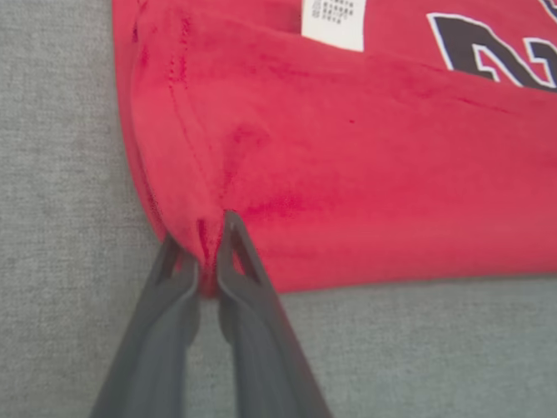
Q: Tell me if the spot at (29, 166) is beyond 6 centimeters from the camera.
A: yes
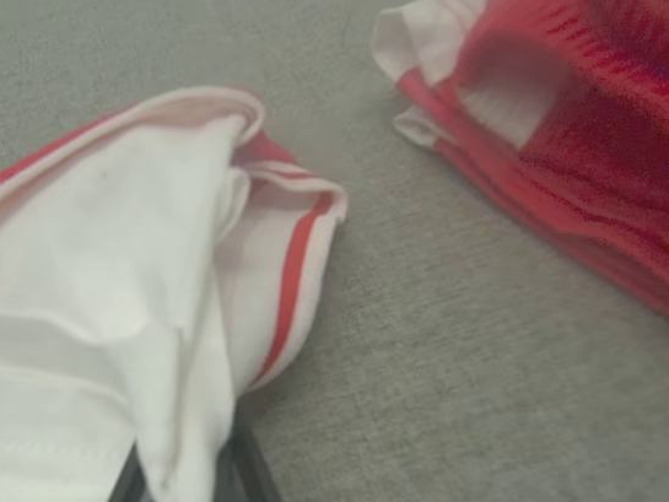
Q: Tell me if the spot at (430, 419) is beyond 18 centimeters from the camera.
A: no
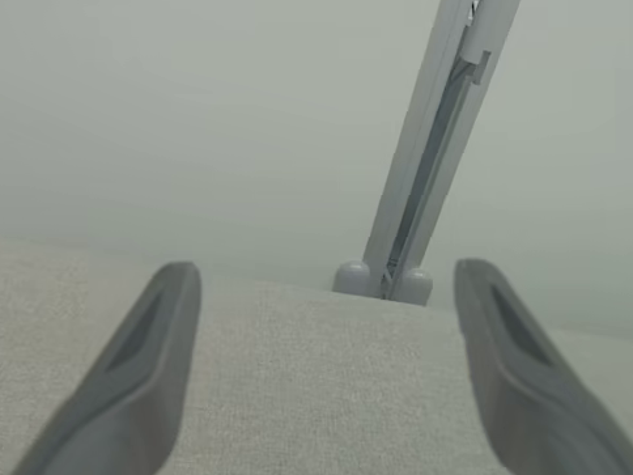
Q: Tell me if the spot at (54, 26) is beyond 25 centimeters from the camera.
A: yes
